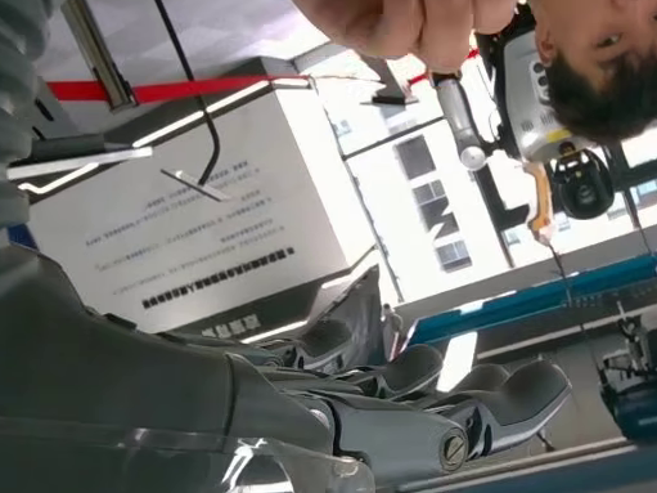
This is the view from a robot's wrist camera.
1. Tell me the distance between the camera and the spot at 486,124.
About 1.84 meters
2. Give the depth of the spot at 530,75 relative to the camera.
About 1.62 meters
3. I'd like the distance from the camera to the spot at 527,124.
About 1.66 meters
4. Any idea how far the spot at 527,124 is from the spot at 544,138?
About 0.07 meters
